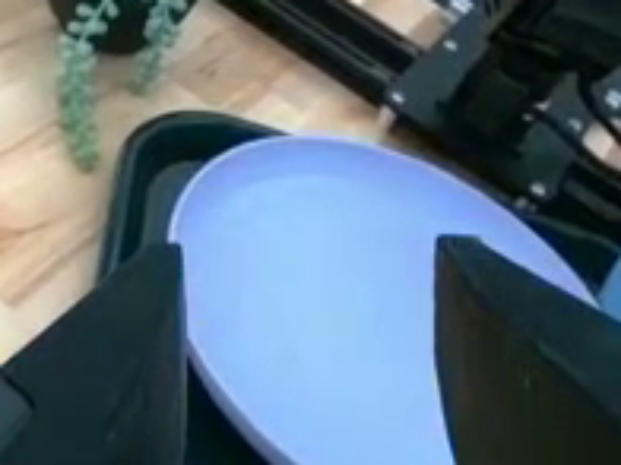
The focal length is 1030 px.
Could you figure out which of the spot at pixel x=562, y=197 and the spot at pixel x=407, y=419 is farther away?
The spot at pixel x=562, y=197

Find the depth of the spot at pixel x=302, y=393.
49.5 cm

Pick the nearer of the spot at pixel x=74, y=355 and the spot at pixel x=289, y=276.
The spot at pixel x=74, y=355

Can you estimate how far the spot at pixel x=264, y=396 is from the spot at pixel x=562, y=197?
30.7 cm

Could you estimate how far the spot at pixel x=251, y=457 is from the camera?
47.0 cm

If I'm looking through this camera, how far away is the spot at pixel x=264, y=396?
48.2 cm

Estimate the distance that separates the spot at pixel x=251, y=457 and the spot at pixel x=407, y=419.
8.4 cm

